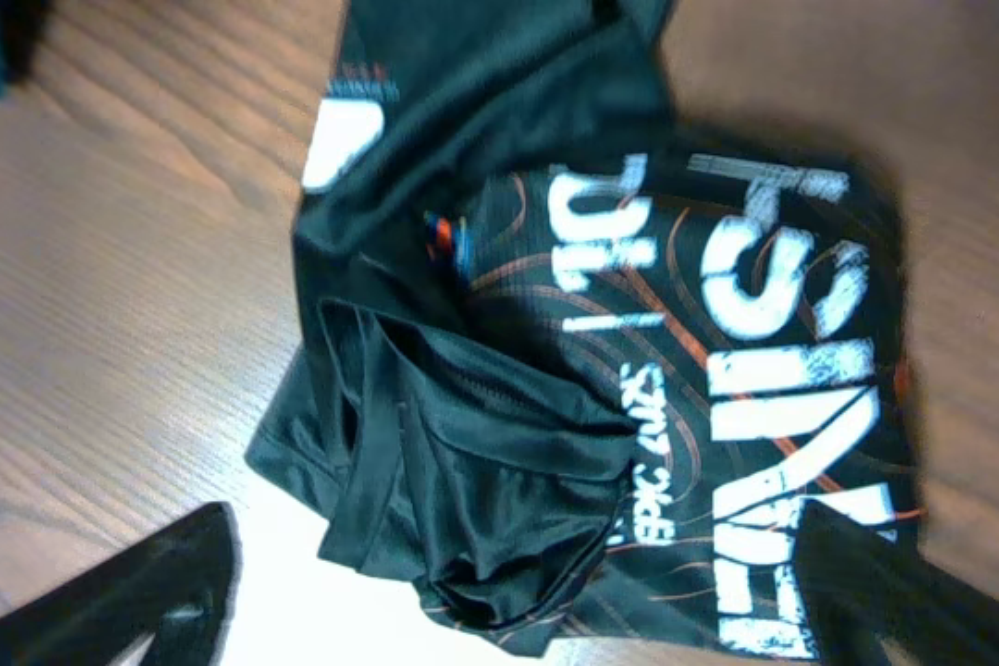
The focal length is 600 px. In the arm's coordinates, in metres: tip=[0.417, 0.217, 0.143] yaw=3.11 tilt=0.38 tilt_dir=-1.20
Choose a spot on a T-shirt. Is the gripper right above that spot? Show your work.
T-shirt: pixel (594, 378)
Going straight down, the gripper lands at: (557, 417)
Offset right in the picture ≈ 0.012 m
Offset up in the picture ≈ 0.013 m
Picture right, in the arm's axes = (cos(yaw), sin(yaw)) = (cos(3.11), sin(3.11)) = (-1.000, 0.032)
Picture up, in the arm's axes = (-sin(yaw), cos(yaw)) = (-0.032, -1.000)
Move = offset right · picture right + offset up · picture up = 0.012 · (-1.000, 0.032) + 0.013 · (-0.032, -1.000) = (-0.012, -0.013) m
Goal = tip + move = (0.417, 0.217) + (-0.012, -0.013) = (0.405, 0.204) m
Length of the move = √((-0.012)² + (-0.013)²) = 0.018 m
Lined up (within 0.02 m)? 0.018 < 0.02, so yes
